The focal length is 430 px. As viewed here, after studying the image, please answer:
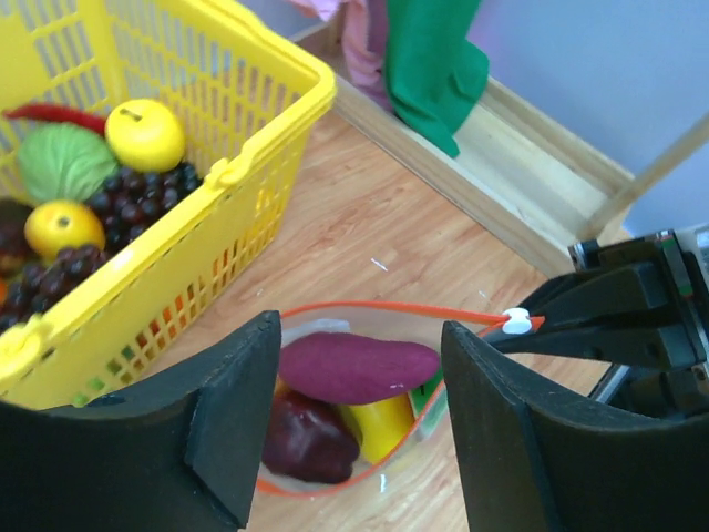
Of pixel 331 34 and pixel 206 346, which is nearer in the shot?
pixel 206 346

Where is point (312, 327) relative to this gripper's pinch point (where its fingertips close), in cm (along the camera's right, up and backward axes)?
(-3.3, -2.2, -15.4)

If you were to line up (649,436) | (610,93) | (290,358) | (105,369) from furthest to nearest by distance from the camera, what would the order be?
(610,93) > (105,369) > (290,358) > (649,436)

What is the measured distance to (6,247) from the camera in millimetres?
412

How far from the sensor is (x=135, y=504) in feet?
0.20

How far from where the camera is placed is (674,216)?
0.69 metres

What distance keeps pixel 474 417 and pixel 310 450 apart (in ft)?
0.79

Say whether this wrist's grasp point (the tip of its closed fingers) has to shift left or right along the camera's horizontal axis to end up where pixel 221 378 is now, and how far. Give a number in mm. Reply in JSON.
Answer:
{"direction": "left", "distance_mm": 28}

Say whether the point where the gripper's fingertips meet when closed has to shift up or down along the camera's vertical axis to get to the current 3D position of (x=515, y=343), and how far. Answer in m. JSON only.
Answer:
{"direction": "down", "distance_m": 0.026}

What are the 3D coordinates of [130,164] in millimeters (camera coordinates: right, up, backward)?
(-257, 117, -478)

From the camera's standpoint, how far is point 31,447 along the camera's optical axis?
0.04 m

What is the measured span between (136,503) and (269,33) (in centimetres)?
39.6

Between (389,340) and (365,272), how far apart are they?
0.27 metres

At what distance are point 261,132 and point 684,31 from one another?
594 millimetres

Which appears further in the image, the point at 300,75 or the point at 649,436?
the point at 300,75

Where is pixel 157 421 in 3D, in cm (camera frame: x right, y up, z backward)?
(-2.9, -2.1, -6.0)

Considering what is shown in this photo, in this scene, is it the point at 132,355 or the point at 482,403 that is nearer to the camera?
the point at 482,403

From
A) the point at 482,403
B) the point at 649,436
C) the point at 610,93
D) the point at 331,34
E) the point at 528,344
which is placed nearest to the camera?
the point at 649,436

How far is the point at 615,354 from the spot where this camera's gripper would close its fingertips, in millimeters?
154

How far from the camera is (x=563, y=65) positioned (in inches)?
27.00

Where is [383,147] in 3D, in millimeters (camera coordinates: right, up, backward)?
(35, 188, -669)

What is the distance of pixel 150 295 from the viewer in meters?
0.33

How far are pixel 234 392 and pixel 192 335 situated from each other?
41.4 cm

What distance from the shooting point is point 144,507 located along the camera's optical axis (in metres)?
0.06

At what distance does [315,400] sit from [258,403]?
0.21 m

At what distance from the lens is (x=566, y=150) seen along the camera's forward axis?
2.351 feet

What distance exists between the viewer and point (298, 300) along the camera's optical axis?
522mm
